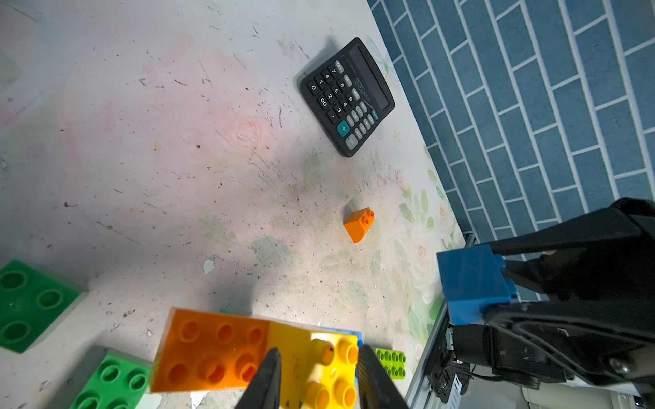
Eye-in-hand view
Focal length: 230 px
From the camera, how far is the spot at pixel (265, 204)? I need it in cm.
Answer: Approximately 24.9 cm.
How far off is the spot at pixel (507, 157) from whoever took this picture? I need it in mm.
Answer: Approximately 512 mm.
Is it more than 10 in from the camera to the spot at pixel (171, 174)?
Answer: No.
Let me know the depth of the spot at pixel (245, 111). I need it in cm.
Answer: Approximately 25.5 cm.
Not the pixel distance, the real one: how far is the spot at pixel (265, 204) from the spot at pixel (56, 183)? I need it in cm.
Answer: Approximately 15.1 cm.
